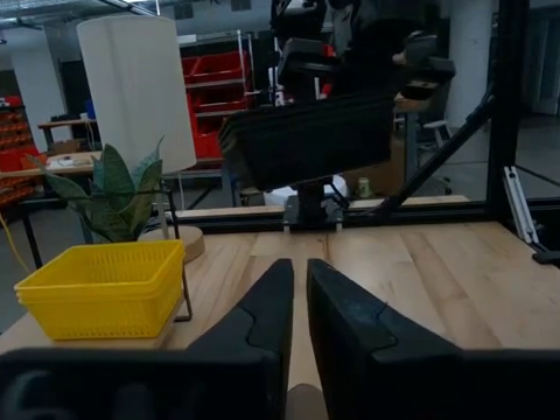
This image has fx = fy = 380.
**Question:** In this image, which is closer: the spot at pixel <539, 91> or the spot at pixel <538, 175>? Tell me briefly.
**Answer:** The spot at pixel <538, 175> is closer to the camera.

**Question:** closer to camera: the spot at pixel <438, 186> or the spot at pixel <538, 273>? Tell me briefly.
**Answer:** Looks like the spot at pixel <538, 273>.

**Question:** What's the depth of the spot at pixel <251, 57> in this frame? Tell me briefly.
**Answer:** Looks like 4.26 m.

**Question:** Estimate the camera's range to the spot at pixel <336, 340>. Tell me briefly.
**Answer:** It's 0.08 m away.

